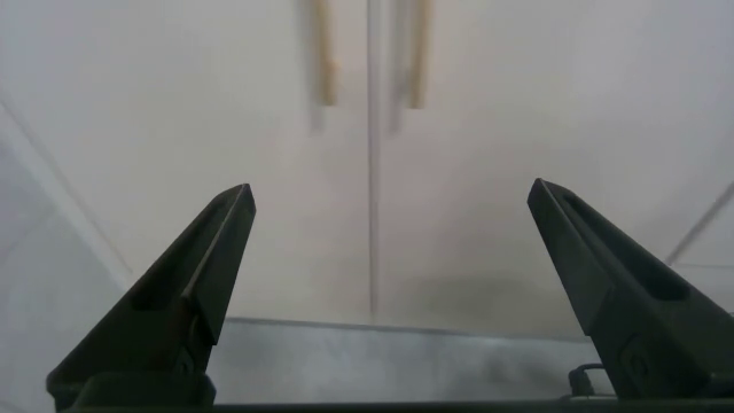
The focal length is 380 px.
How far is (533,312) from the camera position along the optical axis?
62.0cm

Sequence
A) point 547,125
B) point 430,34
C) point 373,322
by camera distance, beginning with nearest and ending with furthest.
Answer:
point 430,34
point 547,125
point 373,322

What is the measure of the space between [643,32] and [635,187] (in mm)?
185

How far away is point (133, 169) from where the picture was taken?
1.490 ft

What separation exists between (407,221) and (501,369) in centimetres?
47.7

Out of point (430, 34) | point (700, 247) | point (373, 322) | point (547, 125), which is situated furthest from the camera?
point (373, 322)

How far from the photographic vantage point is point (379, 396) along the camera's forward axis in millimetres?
736

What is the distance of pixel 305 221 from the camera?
0.499 meters

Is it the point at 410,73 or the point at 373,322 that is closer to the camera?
the point at 410,73

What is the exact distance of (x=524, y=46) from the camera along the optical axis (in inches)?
12.30

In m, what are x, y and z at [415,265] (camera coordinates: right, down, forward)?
(0.073, 0.083, 0.550)

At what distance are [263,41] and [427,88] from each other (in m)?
0.154

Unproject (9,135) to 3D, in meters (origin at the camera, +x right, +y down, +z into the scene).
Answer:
(-0.420, -0.086, 0.430)

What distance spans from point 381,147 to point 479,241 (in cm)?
20.2

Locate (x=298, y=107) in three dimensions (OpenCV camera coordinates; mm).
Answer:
(-68, -103, 372)

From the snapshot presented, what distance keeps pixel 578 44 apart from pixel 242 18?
11.18 inches

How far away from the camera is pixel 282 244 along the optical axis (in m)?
0.538

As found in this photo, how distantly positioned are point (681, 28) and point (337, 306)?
1.868 ft

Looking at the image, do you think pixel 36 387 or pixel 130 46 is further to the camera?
pixel 36 387

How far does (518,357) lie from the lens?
2.547 ft

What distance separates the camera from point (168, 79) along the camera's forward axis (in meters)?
0.361

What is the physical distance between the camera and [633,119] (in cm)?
35.5

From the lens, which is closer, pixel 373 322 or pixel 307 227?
pixel 307 227
